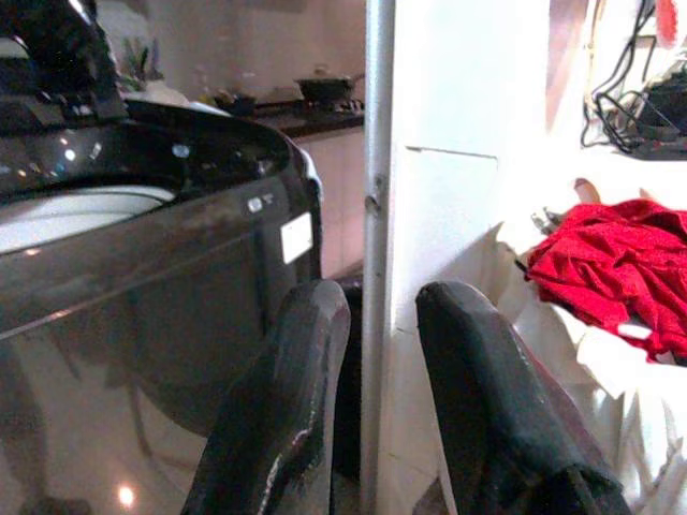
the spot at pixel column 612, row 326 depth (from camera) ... 14.3 inches.
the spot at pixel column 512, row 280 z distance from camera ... 17.1 inches.
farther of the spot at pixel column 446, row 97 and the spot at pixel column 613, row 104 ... The spot at pixel column 613, row 104.
